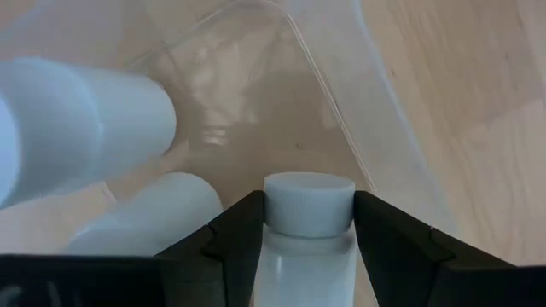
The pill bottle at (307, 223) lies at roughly 9.1 centimeters from the camera.
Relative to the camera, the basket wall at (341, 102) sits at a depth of 12.5 centimeters.
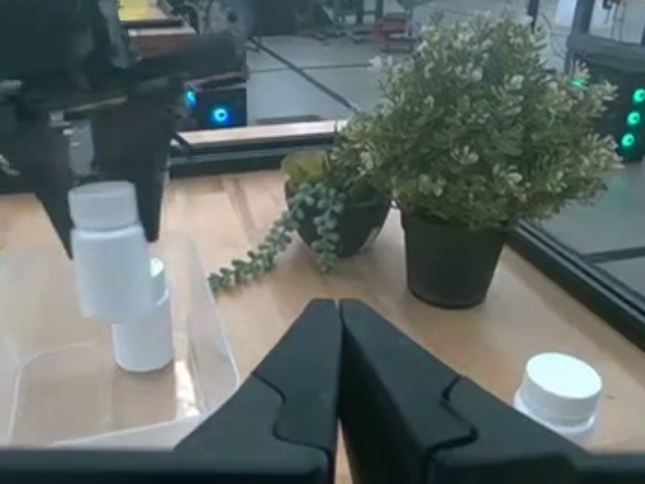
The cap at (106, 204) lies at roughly 30.0 centimeters from the camera.
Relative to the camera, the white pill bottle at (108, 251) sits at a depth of 30.6 centimeters.
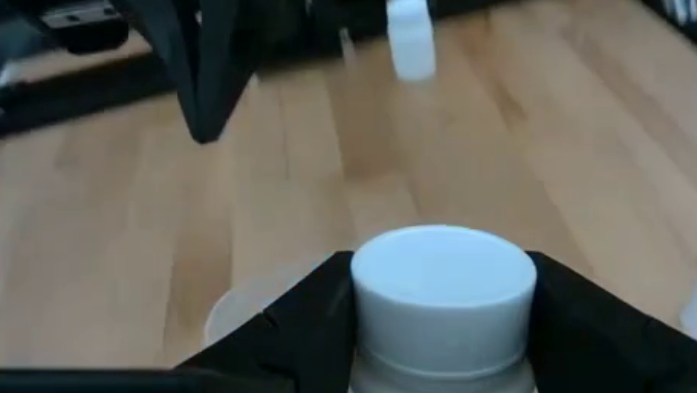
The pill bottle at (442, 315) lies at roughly 8.4 centimeters from the camera.
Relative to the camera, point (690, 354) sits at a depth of 5.9 centimeters.
